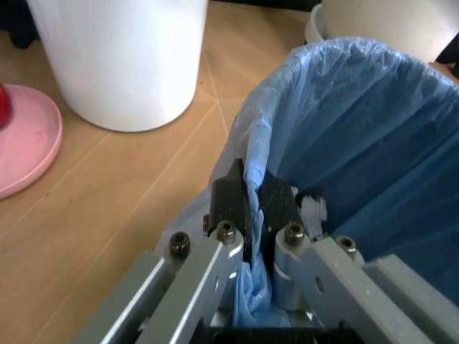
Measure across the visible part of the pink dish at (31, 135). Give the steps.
True size ≈ 17.5 cm
Opposite edges: (31, 88), (31, 183)
Apparent size = 183 - 88 = 95 px
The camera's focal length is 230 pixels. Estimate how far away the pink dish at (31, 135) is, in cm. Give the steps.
Distance = focal length × true size / apparent size = 230 × 17.5 / 95 = 42.4 cm
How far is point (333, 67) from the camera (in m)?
0.169
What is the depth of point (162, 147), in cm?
54.1
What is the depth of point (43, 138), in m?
0.468
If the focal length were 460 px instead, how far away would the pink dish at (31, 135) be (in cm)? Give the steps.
Distance = focal length × true size / apparent size = 460 × 17.5 / 95 = 84.7 cm
